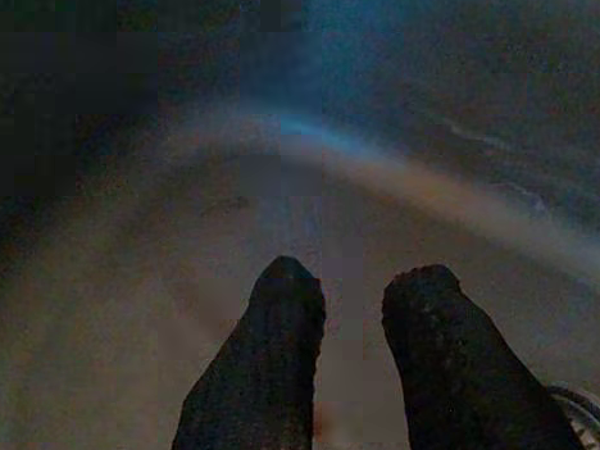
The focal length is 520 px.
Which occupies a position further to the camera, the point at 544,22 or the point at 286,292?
the point at 544,22

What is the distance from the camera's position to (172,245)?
1.065 ft

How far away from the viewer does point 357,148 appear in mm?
372

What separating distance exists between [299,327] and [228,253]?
25.2 cm

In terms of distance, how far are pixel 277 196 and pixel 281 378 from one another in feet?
0.977

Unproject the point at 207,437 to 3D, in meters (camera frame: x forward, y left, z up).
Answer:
(0.060, 0.011, -0.025)

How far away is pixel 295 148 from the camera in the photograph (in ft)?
1.223

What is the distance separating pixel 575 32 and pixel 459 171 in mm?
110

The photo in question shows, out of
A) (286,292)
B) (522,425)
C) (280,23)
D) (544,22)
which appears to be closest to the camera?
(522,425)

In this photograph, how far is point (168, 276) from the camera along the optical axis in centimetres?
31.0

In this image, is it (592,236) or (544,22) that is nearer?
(544,22)

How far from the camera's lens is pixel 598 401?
313 mm

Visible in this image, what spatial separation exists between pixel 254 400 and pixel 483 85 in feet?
1.000

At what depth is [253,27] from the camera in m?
0.327

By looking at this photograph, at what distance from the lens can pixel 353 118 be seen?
1.189 ft

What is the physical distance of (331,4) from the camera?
12.44 inches

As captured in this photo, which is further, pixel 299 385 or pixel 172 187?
pixel 172 187

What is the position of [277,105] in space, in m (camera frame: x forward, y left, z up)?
(0.363, 0.015, 0.083)

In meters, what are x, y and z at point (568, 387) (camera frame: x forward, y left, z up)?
(0.317, -0.173, -0.105)

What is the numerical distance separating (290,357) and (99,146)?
0.286 meters

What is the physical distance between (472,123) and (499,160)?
3.4cm

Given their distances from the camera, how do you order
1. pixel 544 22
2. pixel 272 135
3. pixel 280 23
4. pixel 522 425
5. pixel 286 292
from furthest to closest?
pixel 272 135 > pixel 280 23 > pixel 544 22 > pixel 286 292 > pixel 522 425

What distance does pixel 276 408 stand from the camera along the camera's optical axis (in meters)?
0.062
